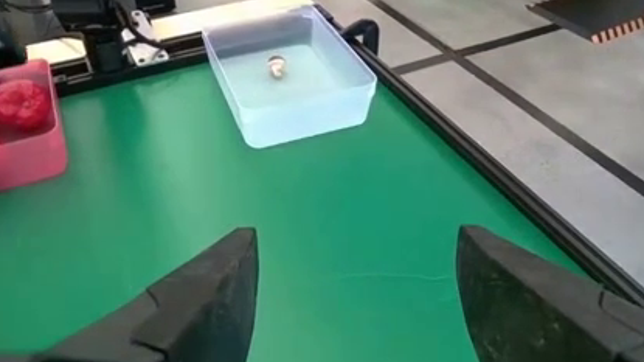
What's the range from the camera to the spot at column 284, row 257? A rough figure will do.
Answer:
approximately 54 centimetres
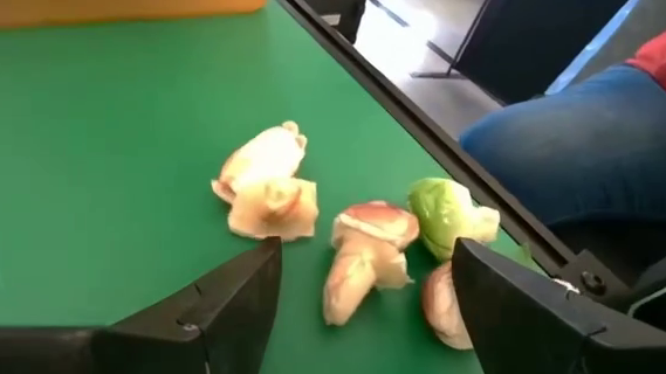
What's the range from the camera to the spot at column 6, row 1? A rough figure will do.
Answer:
approximately 15 centimetres
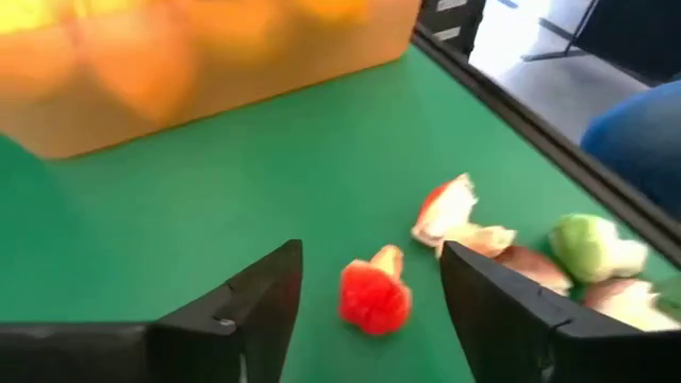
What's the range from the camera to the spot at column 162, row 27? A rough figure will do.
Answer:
approximately 16 centimetres
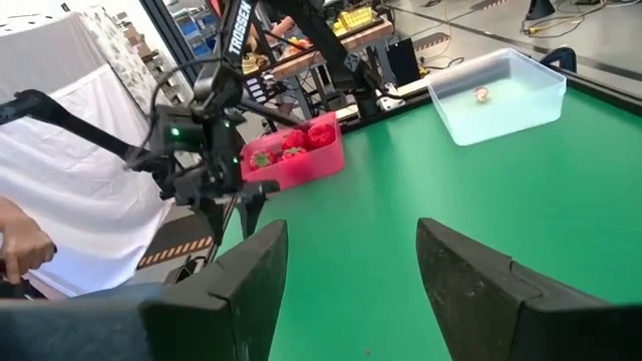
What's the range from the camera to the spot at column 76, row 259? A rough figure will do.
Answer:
approximately 212 centimetres
